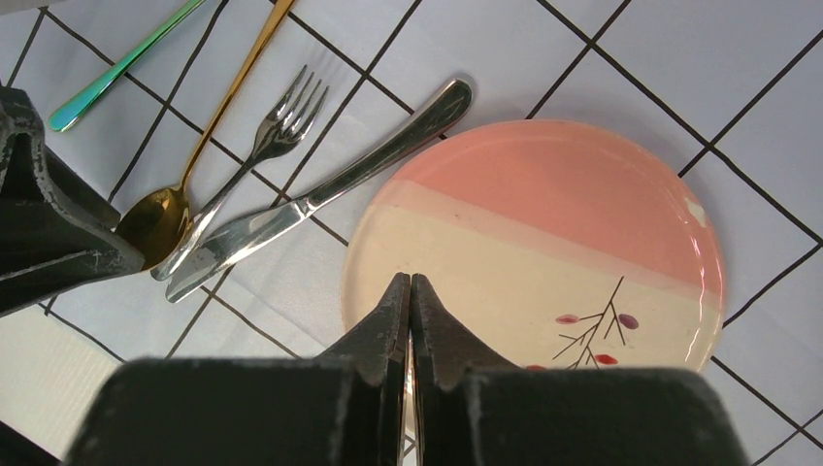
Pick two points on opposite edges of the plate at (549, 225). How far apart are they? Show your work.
True size ≈ 19.4 cm
Opposite edges: (354, 235), (719, 251)
Size in the image = √((719 − 354)² + (251 − 235)²) = 365 px
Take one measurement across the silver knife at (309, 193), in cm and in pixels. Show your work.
True size ≈ 21.7 cm
Opposite edges: (169, 283), (472, 90)
Size in the image = √((472 − 169)² + (283 − 90)²) = 359 px
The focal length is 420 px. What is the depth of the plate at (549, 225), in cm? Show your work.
Distance from the camera = focal length × true size / size in the image = 420 × 19.4 / 365 = 22.3 cm
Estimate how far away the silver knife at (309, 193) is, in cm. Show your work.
Distance from the camera = focal length × true size / size in the image = 420 × 21.7 / 359 = 25.4 cm
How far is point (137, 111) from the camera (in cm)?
23.9
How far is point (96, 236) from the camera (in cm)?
19.5
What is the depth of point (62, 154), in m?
0.250
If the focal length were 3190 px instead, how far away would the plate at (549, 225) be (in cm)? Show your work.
Distance from the camera = focal length × true size / size in the image = 3190 × 19.4 / 365 = 169.6 cm
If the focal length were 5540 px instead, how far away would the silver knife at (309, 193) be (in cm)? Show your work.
Distance from the camera = focal length × true size / size in the image = 5540 × 21.7 / 359 = 334.9 cm
